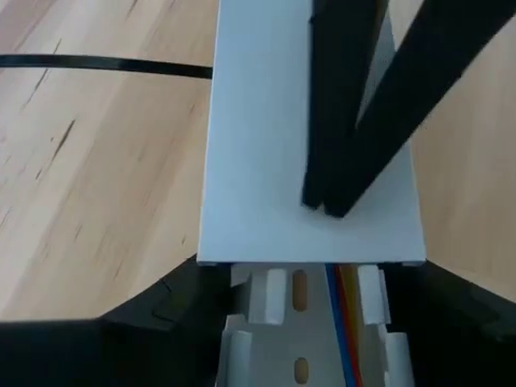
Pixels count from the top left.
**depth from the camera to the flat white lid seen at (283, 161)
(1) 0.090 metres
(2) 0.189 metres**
(1) 0.090 metres

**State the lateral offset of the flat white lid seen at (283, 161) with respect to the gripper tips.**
0.008 metres to the left.

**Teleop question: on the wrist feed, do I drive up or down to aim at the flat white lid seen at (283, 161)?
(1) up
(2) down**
(1) up

